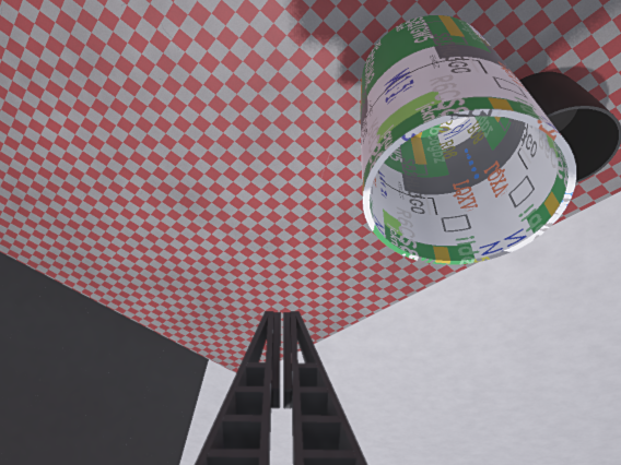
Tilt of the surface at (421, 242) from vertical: 0 degrees
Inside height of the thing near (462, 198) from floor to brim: 100 millimetres
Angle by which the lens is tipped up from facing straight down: 44 degrees
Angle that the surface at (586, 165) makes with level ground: 89 degrees
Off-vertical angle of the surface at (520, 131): 1 degree
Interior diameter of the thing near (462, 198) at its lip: 69 millimetres
